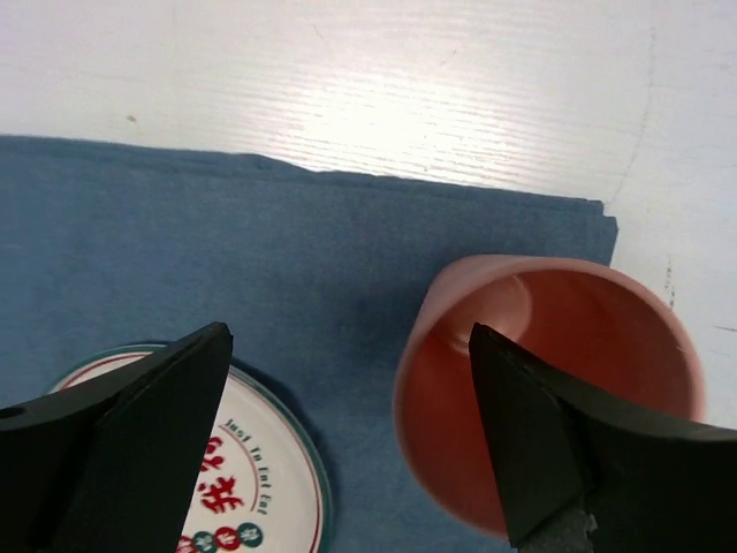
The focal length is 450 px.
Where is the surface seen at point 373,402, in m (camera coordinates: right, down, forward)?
(0.003, 0.071, 0.267)

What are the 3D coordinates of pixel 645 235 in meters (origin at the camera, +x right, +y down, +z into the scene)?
(0.147, -0.026, 0.238)

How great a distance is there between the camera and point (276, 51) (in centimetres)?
23.8

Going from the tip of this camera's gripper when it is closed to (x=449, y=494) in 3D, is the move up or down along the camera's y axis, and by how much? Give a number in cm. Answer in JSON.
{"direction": "down", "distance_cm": 5.1}

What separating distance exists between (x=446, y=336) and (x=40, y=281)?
0.25 metres

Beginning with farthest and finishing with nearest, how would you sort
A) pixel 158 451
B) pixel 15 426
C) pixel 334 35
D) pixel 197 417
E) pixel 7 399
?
pixel 7 399
pixel 334 35
pixel 197 417
pixel 158 451
pixel 15 426

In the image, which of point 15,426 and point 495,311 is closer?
point 15,426

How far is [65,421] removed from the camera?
2.77 inches

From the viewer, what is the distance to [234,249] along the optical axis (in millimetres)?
257

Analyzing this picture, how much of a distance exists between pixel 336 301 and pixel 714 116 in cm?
21.6

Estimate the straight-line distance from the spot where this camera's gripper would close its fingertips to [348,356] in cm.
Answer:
11.7

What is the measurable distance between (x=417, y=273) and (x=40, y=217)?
0.741ft

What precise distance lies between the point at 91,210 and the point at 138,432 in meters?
0.22

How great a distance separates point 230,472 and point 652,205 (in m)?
0.29

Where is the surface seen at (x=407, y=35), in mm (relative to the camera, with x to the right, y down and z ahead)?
(20, -128, 231)

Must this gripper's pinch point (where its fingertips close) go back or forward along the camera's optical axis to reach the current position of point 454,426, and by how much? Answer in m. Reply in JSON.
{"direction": "forward", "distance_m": 0.034}

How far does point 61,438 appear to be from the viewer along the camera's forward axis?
68mm

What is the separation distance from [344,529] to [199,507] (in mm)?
97

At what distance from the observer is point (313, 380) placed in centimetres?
26.8

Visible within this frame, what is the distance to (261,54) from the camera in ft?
0.79

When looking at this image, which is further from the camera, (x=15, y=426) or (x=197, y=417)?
(x=197, y=417)

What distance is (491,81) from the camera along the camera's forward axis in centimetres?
23.1

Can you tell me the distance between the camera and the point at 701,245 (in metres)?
0.24

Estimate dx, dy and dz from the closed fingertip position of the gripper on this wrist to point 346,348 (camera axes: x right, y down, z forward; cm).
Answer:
(-0.7, 2.1, 11.3)

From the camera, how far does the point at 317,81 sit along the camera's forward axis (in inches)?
9.42

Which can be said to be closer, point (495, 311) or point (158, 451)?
point (158, 451)

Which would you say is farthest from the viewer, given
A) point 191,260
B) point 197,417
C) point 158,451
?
point 191,260
